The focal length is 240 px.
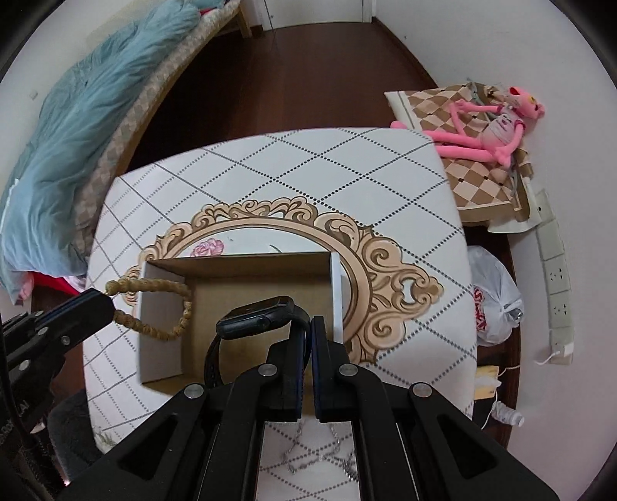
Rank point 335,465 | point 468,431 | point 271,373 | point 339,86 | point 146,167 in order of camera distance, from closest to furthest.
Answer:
point 468,431 → point 271,373 → point 335,465 → point 146,167 → point 339,86

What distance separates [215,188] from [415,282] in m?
0.267

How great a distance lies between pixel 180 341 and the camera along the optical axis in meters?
0.234

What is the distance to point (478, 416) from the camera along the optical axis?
0.472 meters

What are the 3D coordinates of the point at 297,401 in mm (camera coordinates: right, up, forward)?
(-3, -46, 69)

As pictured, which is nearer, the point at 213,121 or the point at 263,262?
the point at 263,262

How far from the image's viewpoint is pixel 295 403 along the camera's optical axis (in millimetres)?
68

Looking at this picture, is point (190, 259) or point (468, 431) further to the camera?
point (190, 259)

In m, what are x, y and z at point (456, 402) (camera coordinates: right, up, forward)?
(0.159, -0.150, 0.183)

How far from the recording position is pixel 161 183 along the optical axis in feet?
1.009

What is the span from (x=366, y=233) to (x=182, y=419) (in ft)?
0.757

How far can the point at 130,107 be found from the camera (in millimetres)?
430

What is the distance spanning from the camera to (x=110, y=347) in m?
0.247

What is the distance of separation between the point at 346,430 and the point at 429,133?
0.669 m

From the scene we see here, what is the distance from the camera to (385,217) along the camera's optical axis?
0.811 ft

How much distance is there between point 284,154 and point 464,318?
0.956 ft

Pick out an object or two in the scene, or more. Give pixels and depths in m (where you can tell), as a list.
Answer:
- bed [127,127]: 0.436 m
- dark wood floor [301,77]: 0.990 m
- white wall [501,39]
- pink plush toy [498,123]
- fluffy blue blanket [77,127]

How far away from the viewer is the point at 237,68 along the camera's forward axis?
1.113 m
